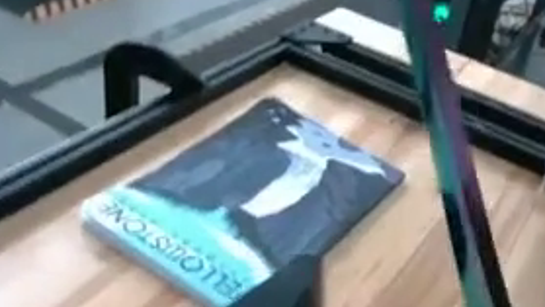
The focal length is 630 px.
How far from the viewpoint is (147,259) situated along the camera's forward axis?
44.5cm

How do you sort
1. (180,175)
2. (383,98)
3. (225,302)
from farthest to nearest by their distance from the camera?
(383,98)
(180,175)
(225,302)

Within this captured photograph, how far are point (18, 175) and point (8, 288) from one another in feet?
0.32

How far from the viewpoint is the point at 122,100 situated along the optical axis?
2.096 ft

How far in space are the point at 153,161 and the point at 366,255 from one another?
19.3cm

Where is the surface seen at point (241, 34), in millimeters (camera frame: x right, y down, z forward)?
(-120, -511, 2813)

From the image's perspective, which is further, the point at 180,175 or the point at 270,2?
the point at 270,2

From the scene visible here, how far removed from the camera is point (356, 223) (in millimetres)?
501

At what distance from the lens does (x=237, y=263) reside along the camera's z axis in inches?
17.59

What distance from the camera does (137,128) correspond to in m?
0.56

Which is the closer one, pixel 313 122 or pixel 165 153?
pixel 165 153

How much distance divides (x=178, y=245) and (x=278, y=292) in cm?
37.7

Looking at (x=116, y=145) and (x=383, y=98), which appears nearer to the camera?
(x=116, y=145)

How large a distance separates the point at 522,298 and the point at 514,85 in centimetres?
34.8

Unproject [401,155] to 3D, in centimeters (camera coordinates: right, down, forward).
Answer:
(12.2, 0.2, 58.6)

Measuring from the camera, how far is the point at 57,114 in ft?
7.24

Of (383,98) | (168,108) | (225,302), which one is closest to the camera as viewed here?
(225,302)

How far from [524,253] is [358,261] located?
14.3cm

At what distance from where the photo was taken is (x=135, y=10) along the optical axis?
9.463 feet

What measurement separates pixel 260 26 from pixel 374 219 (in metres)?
2.46

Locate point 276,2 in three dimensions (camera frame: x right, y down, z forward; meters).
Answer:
(0.032, -0.725, 3.131)

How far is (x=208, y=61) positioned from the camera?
2.59m

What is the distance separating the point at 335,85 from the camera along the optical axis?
68.3cm
